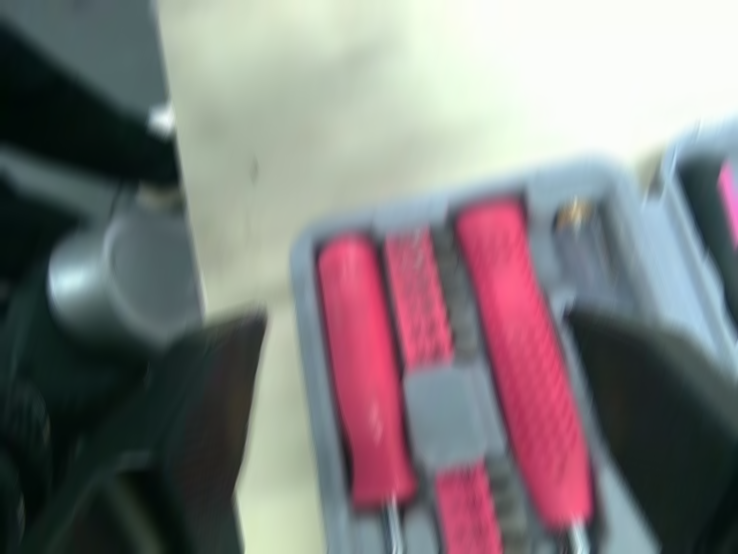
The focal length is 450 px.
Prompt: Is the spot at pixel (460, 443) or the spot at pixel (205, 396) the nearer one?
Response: the spot at pixel (205, 396)

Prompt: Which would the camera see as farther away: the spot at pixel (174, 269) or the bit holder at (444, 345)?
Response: the spot at pixel (174, 269)

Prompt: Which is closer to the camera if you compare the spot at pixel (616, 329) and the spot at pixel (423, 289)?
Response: the spot at pixel (616, 329)

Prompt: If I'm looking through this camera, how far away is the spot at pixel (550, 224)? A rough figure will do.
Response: 16 cm

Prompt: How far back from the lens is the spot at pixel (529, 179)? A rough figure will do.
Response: 16 cm

